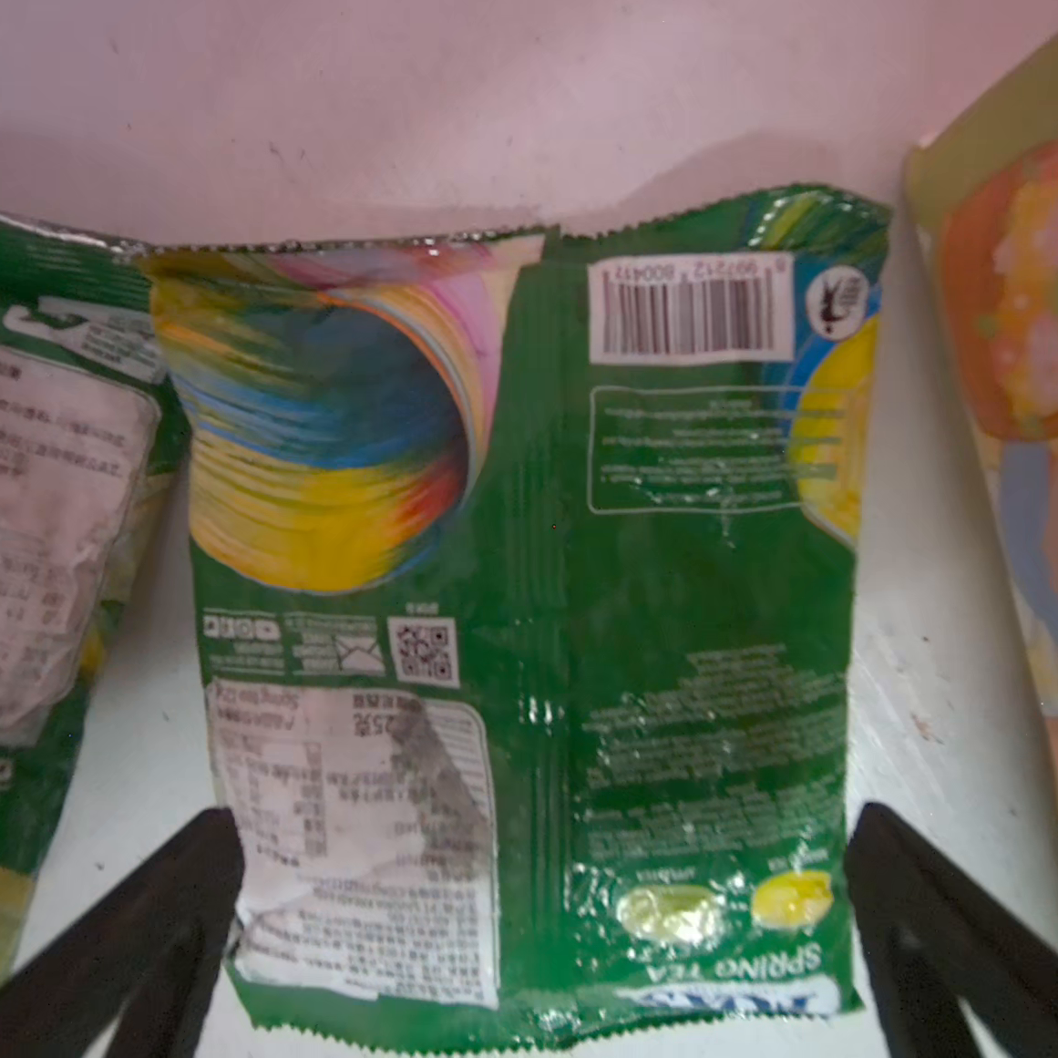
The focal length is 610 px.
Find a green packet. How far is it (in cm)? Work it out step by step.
Position in the image: (529, 445)
Opposite edges: (201, 663), (851, 599)
Apparent size = sqrt((851 - 201)^2 + (663 - 599)^2) = 653 px
Actual size ≈ 11.5 cm
Depth = focal length * actual size / apparent size = 610 * 11.5 / 653 = 10.7 cm
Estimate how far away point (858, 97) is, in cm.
12.0
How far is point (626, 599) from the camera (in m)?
0.103
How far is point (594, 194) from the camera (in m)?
0.123
